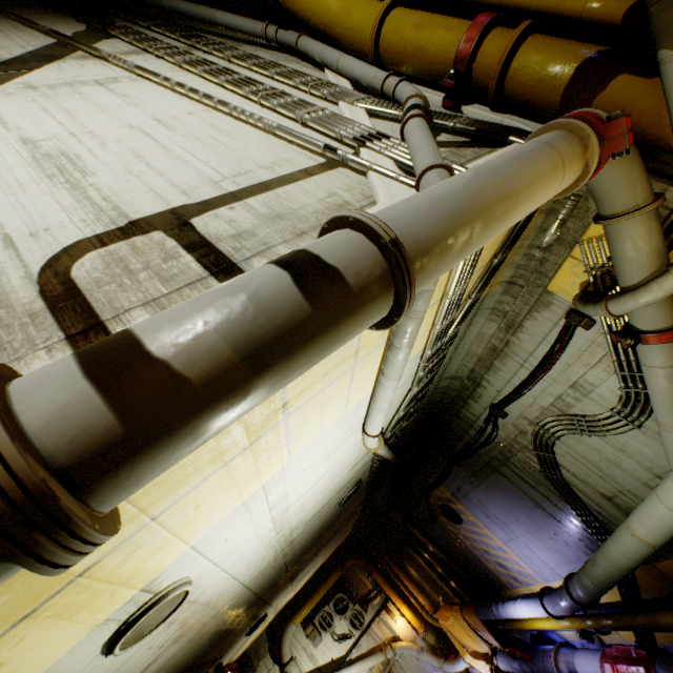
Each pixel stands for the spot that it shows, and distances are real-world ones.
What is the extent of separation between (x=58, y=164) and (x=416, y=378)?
16.7 feet

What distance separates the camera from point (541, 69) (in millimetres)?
4062

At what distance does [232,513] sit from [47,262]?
109 inches

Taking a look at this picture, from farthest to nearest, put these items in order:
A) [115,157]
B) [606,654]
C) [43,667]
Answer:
[606,654] > [115,157] > [43,667]

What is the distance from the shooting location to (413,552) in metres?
16.3

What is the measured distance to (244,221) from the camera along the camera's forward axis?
2637 mm

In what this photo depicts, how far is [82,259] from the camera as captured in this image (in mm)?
2203

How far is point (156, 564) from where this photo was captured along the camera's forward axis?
2.87m

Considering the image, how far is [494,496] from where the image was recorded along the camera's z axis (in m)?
9.36

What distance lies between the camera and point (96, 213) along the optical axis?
101 inches

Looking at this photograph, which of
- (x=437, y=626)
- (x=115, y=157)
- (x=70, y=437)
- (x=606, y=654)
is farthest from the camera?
(x=437, y=626)

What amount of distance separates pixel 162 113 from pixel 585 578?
10491mm

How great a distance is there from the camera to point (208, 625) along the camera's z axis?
587 cm

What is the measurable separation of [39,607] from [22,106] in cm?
500

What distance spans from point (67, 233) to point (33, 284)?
0.54 meters

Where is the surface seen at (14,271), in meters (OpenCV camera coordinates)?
(-1.99, -0.40, 2.08)

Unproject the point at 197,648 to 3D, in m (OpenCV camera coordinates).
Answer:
(-2.64, 5.90, 6.37)

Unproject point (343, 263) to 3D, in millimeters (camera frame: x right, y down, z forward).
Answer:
(29, -311, 1434)

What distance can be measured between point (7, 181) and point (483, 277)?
519cm

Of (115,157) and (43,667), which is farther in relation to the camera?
(115,157)

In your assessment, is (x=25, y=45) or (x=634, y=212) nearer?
(x=634, y=212)

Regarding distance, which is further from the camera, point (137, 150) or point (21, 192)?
point (137, 150)

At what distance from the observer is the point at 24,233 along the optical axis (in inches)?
91.9
